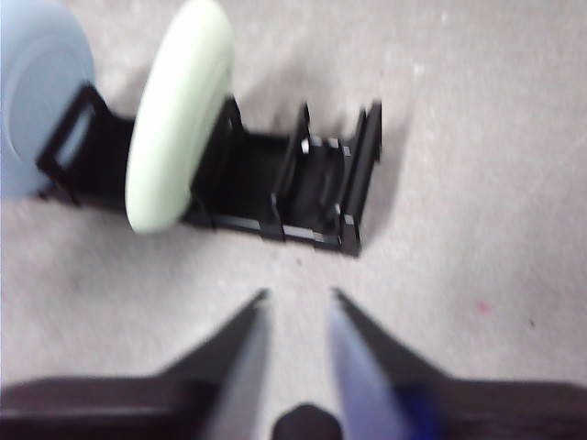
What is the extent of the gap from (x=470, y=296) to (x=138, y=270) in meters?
0.31

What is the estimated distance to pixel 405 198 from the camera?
1.287 feet

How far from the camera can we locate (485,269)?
35.1 cm

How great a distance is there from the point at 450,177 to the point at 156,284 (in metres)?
0.30

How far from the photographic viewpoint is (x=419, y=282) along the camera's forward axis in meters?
0.36

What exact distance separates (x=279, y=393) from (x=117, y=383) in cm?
30.5

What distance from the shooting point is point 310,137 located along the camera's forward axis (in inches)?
16.38

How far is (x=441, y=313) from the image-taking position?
0.34 metres

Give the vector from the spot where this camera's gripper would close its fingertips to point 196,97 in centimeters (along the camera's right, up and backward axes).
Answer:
(-7.0, 11.0, -15.0)

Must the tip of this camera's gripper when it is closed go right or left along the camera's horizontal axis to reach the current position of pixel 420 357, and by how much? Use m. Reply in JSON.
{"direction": "right", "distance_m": 0.024}

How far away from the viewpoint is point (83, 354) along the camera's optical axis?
0.38 meters

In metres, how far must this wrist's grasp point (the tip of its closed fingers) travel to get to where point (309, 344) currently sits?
0.24

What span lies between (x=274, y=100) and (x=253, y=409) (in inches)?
16.17

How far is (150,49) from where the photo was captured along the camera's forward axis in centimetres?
54.5

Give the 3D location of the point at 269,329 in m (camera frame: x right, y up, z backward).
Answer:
(-0.009, -0.033, -0.123)

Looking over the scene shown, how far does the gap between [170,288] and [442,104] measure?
1.082ft

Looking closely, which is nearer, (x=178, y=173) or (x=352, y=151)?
(x=178, y=173)

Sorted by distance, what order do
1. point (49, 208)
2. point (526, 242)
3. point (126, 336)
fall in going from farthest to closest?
point (49, 208)
point (126, 336)
point (526, 242)

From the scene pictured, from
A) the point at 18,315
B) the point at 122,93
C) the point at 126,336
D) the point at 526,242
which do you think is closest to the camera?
the point at 526,242

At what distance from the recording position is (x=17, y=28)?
32.3 cm

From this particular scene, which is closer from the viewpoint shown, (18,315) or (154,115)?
(154,115)

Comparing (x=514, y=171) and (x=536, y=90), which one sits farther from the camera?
(x=536, y=90)

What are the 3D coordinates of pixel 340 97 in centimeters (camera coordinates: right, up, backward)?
(4.4, 13.4, -45.7)

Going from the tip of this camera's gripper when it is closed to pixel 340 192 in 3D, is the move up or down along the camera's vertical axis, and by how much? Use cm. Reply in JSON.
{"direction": "up", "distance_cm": 5.0}

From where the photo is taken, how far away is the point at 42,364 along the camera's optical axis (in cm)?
38.0

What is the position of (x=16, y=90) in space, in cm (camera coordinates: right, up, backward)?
(-23.2, 10.5, -33.7)

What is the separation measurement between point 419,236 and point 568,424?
32.9cm
